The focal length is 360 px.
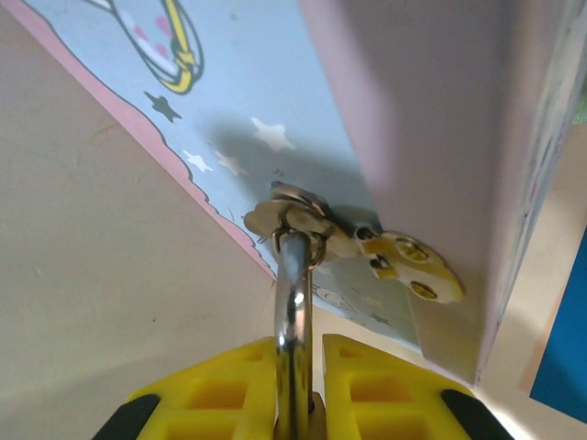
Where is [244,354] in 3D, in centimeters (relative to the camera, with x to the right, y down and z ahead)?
(-1.1, 3.0, 8.0)

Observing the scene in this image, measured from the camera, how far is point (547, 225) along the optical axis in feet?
1.734

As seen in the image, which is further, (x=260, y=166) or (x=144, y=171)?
(x=144, y=171)

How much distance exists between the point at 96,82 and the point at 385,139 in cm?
5.5

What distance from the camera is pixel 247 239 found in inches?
4.37

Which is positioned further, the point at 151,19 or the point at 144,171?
the point at 144,171

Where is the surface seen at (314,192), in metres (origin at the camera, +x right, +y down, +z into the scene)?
(0.003, -0.005, 0.062)

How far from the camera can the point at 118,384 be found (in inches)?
3.76

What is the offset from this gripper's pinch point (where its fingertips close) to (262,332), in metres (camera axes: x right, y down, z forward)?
(-0.014, 0.010, 0.051)

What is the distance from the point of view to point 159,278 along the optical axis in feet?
0.319

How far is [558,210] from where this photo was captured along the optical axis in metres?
0.525

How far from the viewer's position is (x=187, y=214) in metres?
0.099

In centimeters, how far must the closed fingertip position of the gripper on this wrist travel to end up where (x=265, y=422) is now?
3.7

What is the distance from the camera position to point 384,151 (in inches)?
1.81

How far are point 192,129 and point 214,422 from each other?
5.0cm

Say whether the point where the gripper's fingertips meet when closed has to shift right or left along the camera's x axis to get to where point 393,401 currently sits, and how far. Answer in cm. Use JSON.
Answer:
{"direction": "right", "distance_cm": 1.8}

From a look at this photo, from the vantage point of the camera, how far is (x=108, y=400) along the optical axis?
0.094 metres

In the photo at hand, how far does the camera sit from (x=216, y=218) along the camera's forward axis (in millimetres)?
105

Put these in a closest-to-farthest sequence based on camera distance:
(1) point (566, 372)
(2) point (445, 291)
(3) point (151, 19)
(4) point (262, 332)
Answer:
(3) point (151, 19) < (2) point (445, 291) < (4) point (262, 332) < (1) point (566, 372)

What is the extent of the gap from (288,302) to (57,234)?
50 mm

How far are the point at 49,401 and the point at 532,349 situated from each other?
23.93 inches

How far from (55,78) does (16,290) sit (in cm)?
4.2

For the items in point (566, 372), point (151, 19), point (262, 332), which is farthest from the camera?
point (566, 372)

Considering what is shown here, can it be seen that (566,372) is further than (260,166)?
Yes

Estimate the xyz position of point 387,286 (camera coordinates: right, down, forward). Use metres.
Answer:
(0.021, 0.015, 0.082)

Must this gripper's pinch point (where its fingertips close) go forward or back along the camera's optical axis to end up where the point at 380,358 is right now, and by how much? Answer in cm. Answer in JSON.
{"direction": "back", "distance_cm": 1.8}

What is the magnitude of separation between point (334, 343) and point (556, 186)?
591 millimetres
